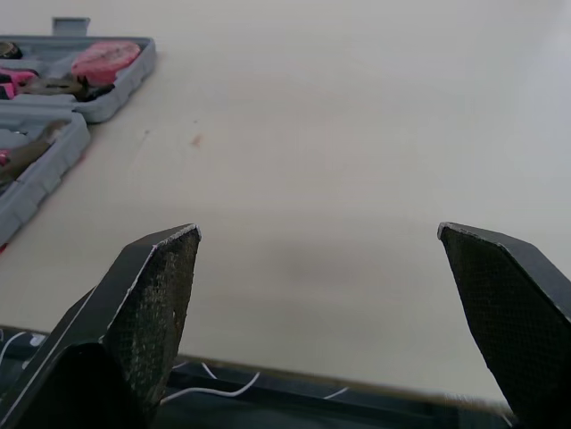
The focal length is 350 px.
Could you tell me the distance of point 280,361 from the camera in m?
0.144

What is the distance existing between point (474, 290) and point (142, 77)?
1.052 ft

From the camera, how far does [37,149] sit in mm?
230

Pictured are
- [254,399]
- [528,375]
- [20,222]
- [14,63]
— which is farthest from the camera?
[14,63]

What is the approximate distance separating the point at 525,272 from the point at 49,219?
244 millimetres

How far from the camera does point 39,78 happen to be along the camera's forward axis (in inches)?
11.84

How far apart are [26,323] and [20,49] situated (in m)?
0.318

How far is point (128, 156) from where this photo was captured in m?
0.248

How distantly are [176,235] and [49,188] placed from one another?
190mm

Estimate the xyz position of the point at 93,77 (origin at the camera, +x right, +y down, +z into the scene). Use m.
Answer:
(-0.170, -0.124, 0.301)

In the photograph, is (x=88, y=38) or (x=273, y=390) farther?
(x=88, y=38)

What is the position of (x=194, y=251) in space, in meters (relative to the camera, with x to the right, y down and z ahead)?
(-0.026, 0.010, 0.097)

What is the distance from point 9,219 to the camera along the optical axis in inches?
7.76

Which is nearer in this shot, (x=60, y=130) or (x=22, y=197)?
(x=22, y=197)

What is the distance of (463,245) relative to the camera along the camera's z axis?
8.9cm

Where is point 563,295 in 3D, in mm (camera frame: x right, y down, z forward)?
(49, 14, 60)

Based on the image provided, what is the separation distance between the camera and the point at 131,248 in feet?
0.238

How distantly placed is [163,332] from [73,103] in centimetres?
26.2

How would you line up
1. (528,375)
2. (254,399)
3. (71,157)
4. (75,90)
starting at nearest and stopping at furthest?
(528,375)
(254,399)
(71,157)
(75,90)

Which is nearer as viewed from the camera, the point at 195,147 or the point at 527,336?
the point at 527,336

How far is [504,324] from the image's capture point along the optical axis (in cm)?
7.1

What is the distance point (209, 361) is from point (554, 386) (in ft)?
0.402

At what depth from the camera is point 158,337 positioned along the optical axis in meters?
0.069
